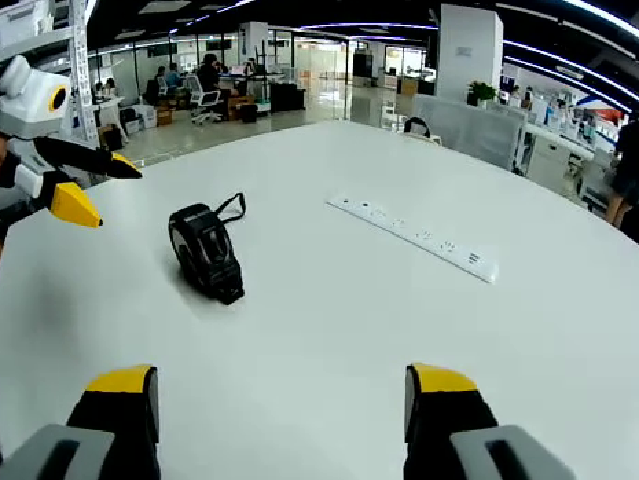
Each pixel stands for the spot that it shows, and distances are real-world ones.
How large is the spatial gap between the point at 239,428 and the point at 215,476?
0.046m

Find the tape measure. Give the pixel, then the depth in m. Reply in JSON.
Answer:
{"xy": [205, 253], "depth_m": 0.268}

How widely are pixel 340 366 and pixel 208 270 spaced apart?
156 mm

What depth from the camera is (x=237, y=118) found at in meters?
4.156

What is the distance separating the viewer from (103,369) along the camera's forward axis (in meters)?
0.198

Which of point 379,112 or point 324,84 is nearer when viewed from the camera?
point 379,112

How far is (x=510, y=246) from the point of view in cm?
40.9

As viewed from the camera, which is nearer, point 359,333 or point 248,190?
point 359,333

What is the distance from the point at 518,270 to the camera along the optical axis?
361 mm

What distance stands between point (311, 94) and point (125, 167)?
219.75 inches

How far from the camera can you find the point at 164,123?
4082 mm

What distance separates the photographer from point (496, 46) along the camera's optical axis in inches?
138.96

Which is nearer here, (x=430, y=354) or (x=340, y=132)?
(x=430, y=354)

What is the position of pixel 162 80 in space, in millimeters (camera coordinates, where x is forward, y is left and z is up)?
(4475, 2996, 3162)

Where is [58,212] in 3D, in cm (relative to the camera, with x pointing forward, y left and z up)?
(15.3, 19.6, 2.0)

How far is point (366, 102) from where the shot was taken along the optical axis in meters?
5.073

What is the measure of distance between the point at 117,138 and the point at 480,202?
4.212m

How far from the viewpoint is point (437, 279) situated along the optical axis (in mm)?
340
